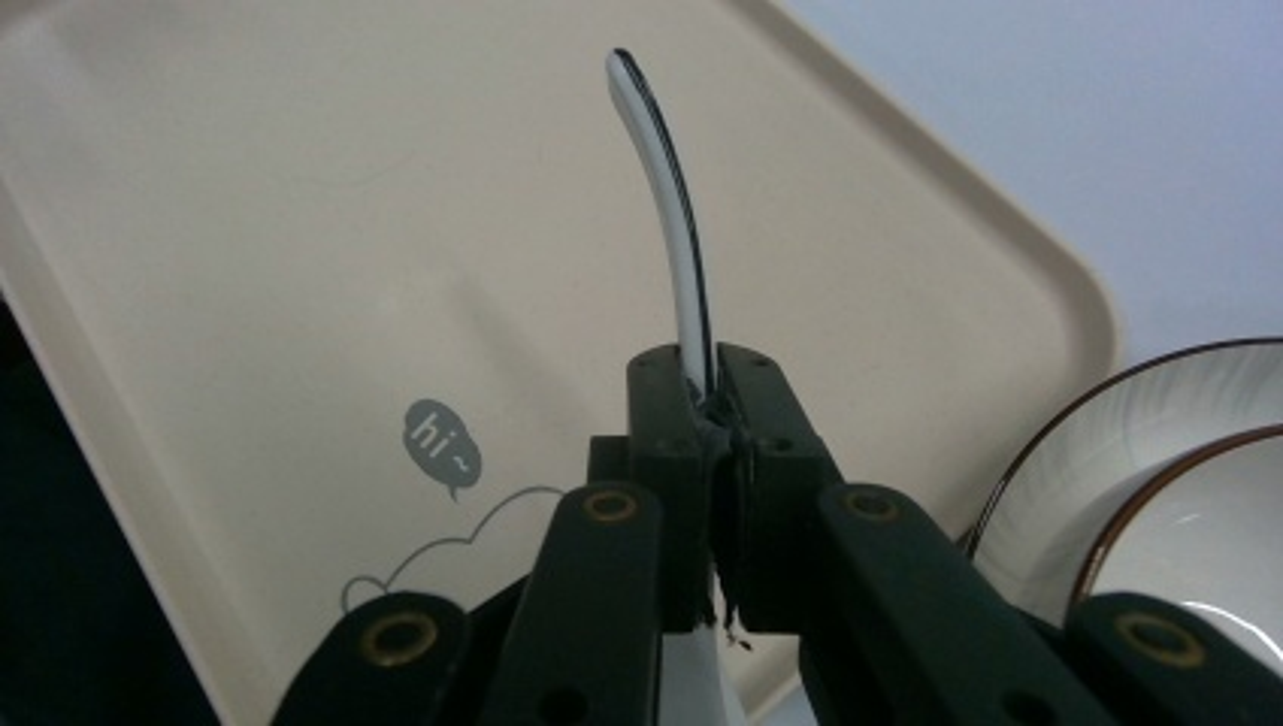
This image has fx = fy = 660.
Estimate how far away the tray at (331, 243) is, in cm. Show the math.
Physical size ≈ 33.0 cm
Edge pixels: (40, 361), (1112, 361)
Size in pixels = 1112 − 40 = 1072 px
Distance = focal length × physical size / size in pixels = 660 × 33.0 / 1072 = 20.3 cm
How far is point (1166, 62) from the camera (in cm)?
22.7
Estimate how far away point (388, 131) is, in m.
0.24
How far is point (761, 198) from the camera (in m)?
0.22
